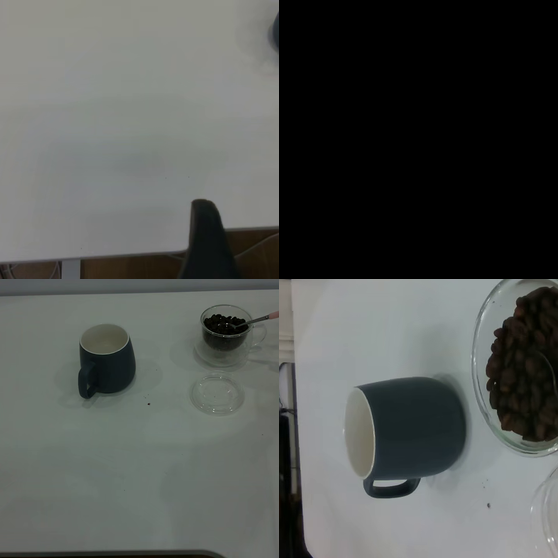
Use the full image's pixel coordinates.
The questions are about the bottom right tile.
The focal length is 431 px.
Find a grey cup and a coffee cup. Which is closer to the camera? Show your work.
Grey cup: pixel (408, 427), depth: about 35.3 cm
Coffee cup: pixel (535, 362), depth: about 21.1 cm
Comparison: 21.1 < 35.3
Answer: coffee cup
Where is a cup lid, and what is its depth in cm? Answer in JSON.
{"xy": [554, 510], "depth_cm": 30.3}
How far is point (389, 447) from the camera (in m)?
0.344
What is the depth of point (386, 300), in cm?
52.5
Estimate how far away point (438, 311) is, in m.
0.424
